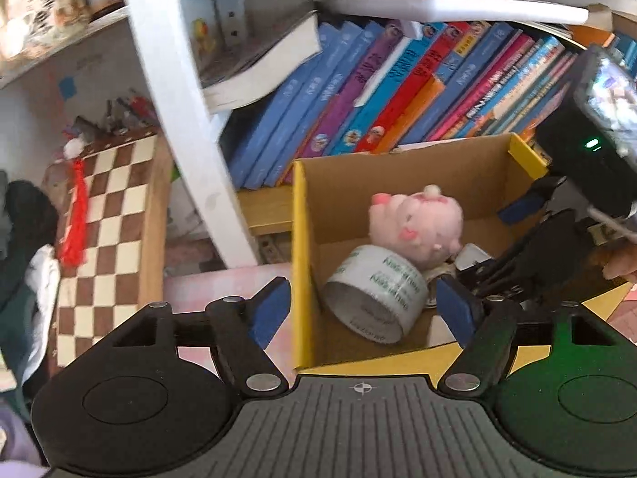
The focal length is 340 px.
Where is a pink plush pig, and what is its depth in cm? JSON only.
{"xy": [420, 226], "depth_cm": 26.4}
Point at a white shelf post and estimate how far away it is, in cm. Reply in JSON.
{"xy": [152, 6], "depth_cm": 19.7}
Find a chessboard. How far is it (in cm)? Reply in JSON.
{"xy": [127, 172], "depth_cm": 30.7}
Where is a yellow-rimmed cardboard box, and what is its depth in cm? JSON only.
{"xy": [486, 172], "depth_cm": 36.6}
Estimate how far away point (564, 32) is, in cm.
35.5
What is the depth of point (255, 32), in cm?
47.8
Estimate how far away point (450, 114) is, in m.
0.399
